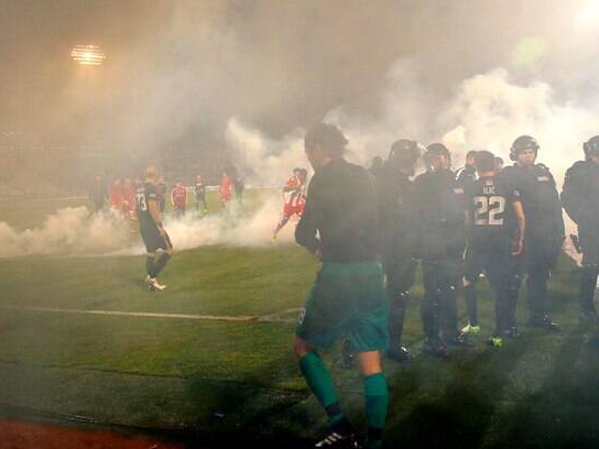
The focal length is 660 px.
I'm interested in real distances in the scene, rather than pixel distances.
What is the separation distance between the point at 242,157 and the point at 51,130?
18.5 m

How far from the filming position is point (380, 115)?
2877cm

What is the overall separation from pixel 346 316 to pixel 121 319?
16.6 ft

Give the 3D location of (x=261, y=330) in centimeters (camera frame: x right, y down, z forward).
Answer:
(-40, 113, 697)

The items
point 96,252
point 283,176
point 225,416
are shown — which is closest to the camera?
point 225,416

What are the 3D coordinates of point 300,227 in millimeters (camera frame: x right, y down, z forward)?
(3, 16, 3907)

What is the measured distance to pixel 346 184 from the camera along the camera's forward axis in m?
3.81

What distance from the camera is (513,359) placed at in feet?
18.1

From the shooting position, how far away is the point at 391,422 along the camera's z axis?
13.8ft

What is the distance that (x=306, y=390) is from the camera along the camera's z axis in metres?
4.94

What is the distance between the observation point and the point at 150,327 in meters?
7.56

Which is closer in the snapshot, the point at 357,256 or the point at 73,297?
the point at 357,256

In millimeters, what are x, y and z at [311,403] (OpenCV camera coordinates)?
(81, 1262, 4650)

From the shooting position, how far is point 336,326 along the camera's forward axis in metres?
3.78

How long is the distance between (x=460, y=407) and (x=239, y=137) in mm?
24533

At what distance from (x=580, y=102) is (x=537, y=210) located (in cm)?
2649

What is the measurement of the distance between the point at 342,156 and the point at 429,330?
94.9 inches

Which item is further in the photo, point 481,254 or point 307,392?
point 481,254

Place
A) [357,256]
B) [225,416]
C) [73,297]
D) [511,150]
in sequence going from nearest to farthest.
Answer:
[357,256]
[225,416]
[511,150]
[73,297]

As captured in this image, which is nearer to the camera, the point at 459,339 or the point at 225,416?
the point at 225,416

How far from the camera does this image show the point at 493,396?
4.59 meters

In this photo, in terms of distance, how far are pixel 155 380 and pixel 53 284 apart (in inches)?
271

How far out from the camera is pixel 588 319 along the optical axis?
6.89 m
